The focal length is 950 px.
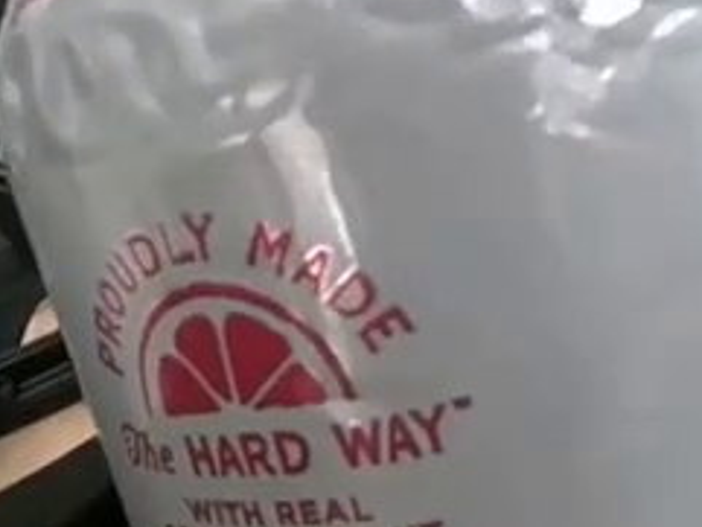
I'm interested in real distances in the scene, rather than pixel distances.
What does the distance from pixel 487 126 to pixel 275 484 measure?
0.028 meters

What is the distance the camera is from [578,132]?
0.198ft

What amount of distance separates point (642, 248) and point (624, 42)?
1.4 centimetres

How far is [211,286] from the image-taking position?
0.212 ft

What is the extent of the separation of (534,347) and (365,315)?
0.011 metres

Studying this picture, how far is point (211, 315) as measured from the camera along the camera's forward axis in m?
0.065

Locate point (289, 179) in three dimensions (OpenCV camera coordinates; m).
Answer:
(-0.004, -0.005, 0.062)

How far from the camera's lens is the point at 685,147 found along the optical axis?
6.2 cm

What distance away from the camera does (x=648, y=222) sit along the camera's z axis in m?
0.062

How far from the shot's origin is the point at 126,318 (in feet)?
0.226

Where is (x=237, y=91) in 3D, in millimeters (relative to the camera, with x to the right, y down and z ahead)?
(-7, -11, 62)

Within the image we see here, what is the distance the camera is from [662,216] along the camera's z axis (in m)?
0.062

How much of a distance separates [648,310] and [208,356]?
0.098 ft

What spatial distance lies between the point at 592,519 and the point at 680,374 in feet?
0.038

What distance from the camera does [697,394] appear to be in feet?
0.205

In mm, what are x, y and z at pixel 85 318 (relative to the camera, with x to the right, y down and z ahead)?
(-19, 4, 72)

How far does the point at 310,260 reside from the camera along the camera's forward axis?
6.2cm

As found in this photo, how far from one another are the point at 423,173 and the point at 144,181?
0.063 ft
